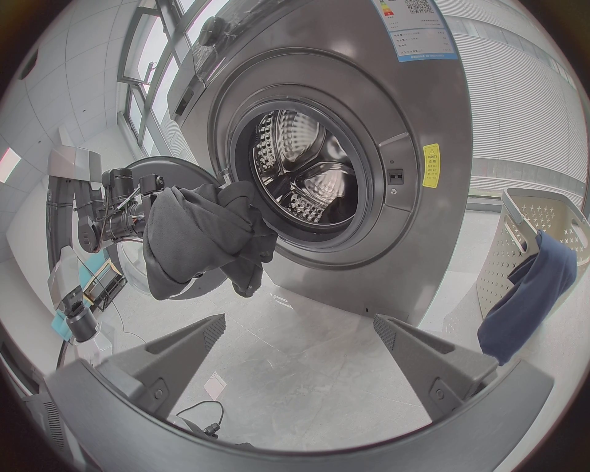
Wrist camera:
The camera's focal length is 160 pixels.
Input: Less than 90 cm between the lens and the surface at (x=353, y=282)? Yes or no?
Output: yes
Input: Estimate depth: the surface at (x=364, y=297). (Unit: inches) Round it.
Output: 16 in
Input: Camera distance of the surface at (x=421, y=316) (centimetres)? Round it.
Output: 32 cm
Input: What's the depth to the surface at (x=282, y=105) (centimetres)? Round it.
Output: 19 cm
